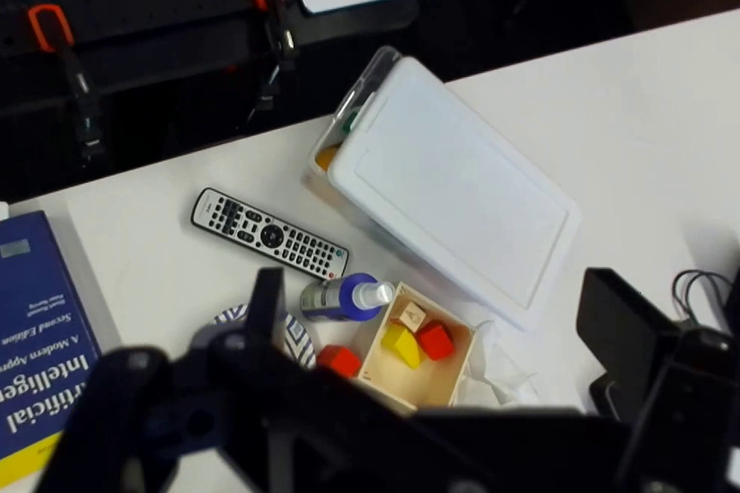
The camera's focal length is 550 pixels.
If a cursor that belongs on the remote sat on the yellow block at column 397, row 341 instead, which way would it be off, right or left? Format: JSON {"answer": "right"}
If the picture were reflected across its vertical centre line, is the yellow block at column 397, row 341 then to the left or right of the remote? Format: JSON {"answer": "left"}
